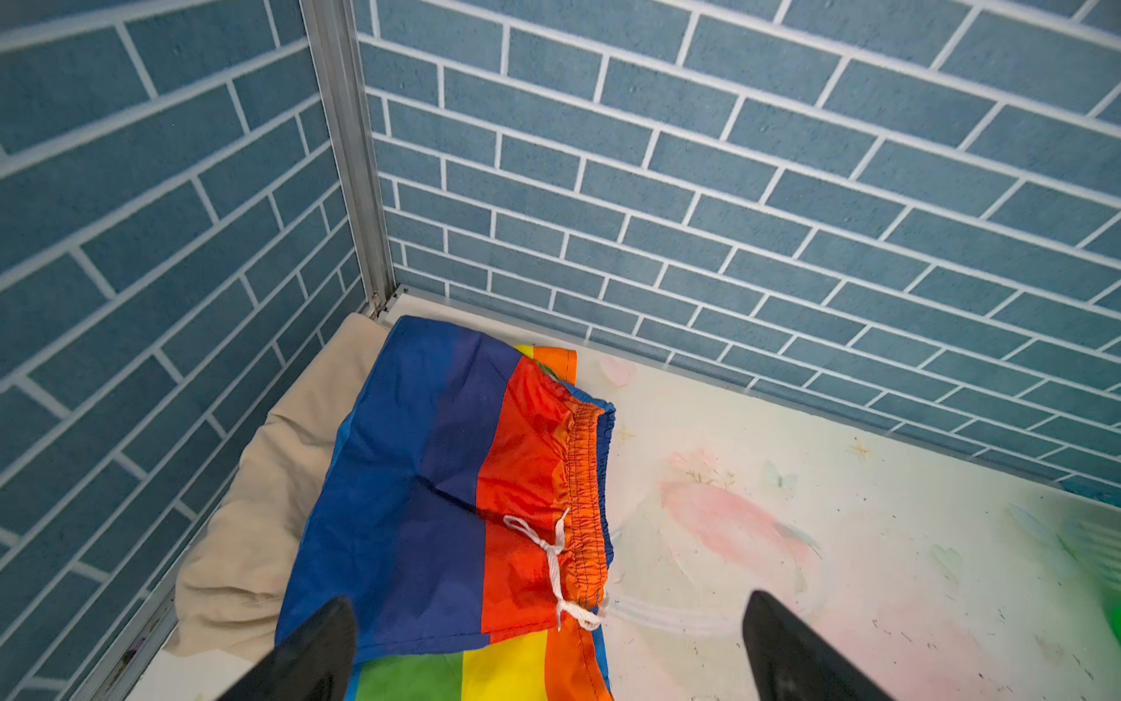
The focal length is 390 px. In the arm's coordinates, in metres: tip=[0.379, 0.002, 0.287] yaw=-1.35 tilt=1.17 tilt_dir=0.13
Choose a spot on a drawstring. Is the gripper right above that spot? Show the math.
Drawstring: at (589, 621)
Going straight down, the gripper lands at: (471, 695)
Gap right in the image ≈ 0.080 m
Gap up in the image ≈ 0.038 m
Image right, in the arm's axes = (cos(yaw), sin(yaw)) = (cos(-1.35), sin(-1.35)) = (0.219, -0.976)
Image up, in the arm's axes = (-sin(yaw), cos(yaw)) = (0.976, 0.219)
Move = gap right × image right + gap up × image up = 0.080 × (0.219, -0.976) + 0.038 × (0.976, 0.219) = (0.055, -0.070) m
Target = tip + move = (0.379, 0.002) + (0.055, -0.070) = (0.434, -0.068) m
Distance to move = √(0.055² + (-0.070)²) = 0.089 m
Lined up (within 0.02 m)? 0.089 ≥ 0.02, so no
